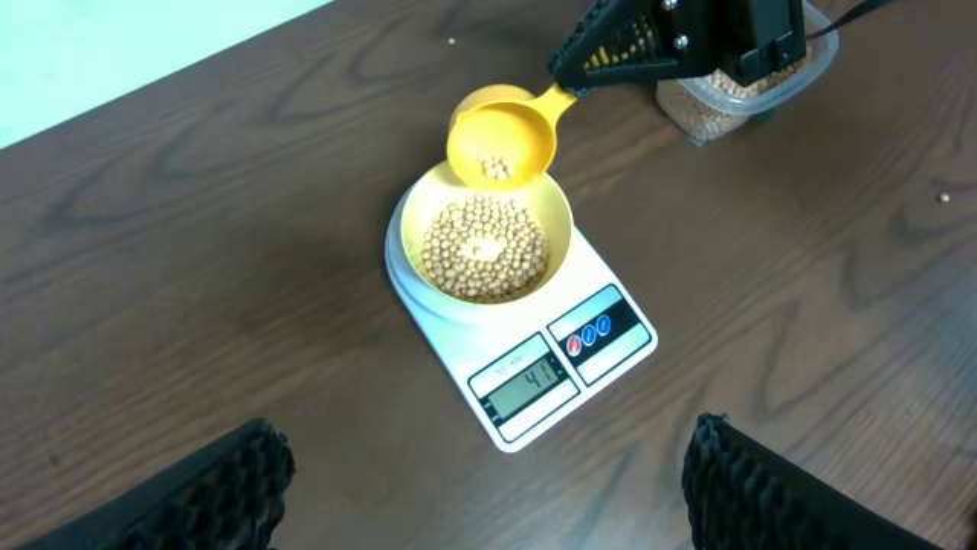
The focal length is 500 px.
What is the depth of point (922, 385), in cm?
40.3
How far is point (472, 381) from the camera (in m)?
0.365
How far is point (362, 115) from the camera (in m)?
0.480
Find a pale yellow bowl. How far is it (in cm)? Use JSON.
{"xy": [438, 190], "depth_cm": 37.3}
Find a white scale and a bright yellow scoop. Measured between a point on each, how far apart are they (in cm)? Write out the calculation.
White scale: at (530, 364), depth ≈ 37.4 cm
Bright yellow scoop: at (504, 121), depth ≈ 28.7 cm
Gap across the image ≈ 15.7 cm
Depth gap = 37.4 - 28.7 = 8.7 cm
Distance = √(gap across the image² + depth gap²) = √(15.7² + 8.7²) = 17.9 cm
